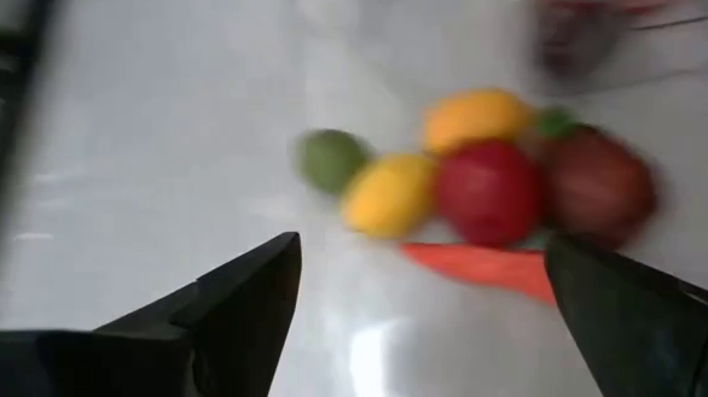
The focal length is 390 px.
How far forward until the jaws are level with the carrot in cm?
11.4 cm forward.
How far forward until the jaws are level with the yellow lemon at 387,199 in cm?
13.2 cm forward.
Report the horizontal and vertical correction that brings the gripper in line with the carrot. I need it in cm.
Move the gripper 5.1 cm right and 7.5 cm down.
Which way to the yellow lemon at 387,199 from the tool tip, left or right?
Left, judging by the image.
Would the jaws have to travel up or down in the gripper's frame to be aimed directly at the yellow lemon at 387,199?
For pointing at the yellow lemon at 387,199, the required vertical shift in the gripper's frame is down.
